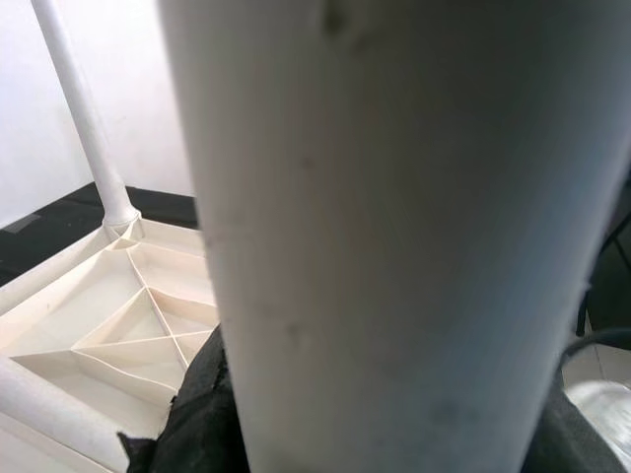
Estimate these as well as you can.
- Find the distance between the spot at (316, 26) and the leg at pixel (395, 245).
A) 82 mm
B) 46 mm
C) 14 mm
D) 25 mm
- D) 25 mm
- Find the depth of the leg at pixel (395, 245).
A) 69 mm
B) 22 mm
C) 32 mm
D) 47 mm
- D) 47 mm
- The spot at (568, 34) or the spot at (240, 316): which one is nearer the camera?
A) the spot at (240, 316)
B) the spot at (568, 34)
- B) the spot at (568, 34)
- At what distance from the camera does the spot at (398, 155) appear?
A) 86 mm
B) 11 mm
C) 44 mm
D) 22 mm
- C) 44 mm
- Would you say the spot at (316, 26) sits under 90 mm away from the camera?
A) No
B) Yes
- B) Yes
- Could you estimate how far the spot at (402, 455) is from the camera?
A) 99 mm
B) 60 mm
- B) 60 mm
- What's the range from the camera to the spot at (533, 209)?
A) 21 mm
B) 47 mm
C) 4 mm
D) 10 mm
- B) 47 mm
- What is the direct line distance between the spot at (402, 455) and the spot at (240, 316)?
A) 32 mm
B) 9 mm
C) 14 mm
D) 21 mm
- A) 32 mm
